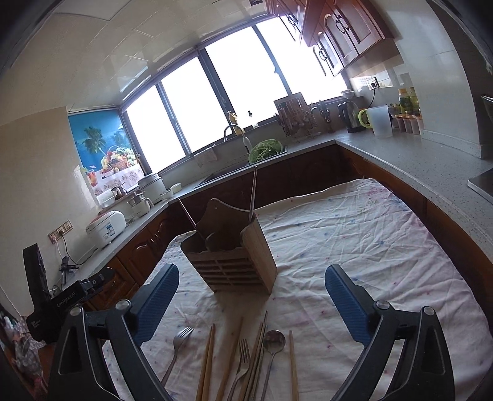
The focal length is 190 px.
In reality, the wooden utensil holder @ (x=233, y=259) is 0.191 meters wide.
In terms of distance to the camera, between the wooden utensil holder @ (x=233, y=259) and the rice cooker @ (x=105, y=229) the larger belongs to the rice cooker.
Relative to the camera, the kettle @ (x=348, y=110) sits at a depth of 1.041 meters.
